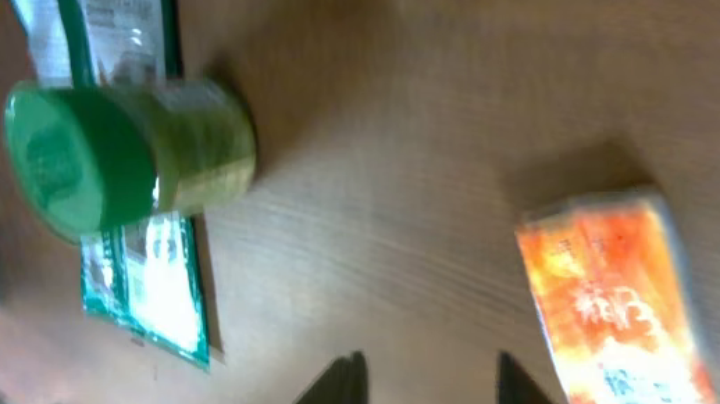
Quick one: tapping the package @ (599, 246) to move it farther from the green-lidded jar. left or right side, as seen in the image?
Left
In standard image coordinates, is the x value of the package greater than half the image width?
Yes
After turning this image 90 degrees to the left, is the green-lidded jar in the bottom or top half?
Bottom
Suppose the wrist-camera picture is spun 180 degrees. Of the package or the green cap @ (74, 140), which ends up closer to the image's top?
The package
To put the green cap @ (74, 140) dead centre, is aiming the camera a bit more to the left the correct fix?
Yes
